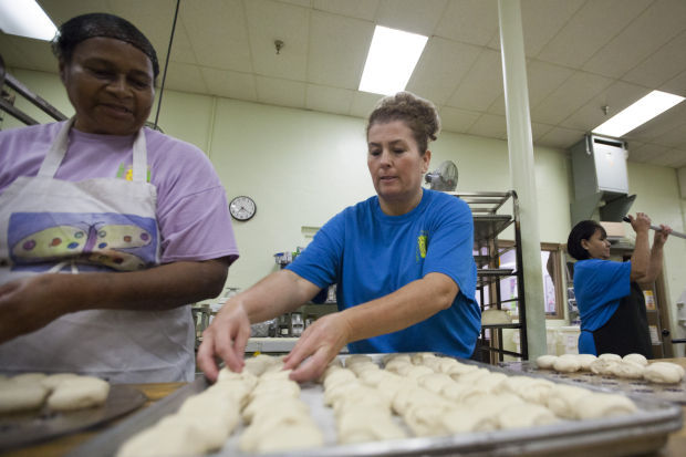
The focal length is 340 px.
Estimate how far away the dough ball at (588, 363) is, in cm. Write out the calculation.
Edge pixels: (577, 358), (597, 358)
Physical span ≈ 5.8 cm
Span in pixels = 597 - 577 = 20 px
Distance from the camera = focal length * physical span / span in pixels = 340 * 5.8 / 20 = 98.6 cm
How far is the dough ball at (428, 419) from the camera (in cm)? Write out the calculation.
Edge pixels: (402, 415), (444, 415)
Physical span ≈ 6.3 cm
Span in pixels = 444 - 402 = 42 px
Distance from the camera = focal length * physical span / span in pixels = 340 * 6.3 / 42 = 51.0 cm
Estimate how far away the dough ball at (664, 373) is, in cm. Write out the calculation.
Edge pixels: (642, 371), (685, 373)
Physical span ≈ 10.8 cm
Span in pixels = sqrt((685 - 642)^2 + (373 - 371)^2) = 43 px
Distance from the camera = focal length * physical span / span in pixels = 340 * 10.8 / 43 = 85.4 cm
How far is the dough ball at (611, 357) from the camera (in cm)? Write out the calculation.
Edge pixels: (597, 357), (621, 358)
Physical span ≈ 7.5 cm
Span in pixels = sqrt((621 - 597)^2 + (358 - 357)^2) = 24 px
Distance from the camera = focal length * physical span / span in pixels = 340 * 7.5 / 24 = 106.2 cm
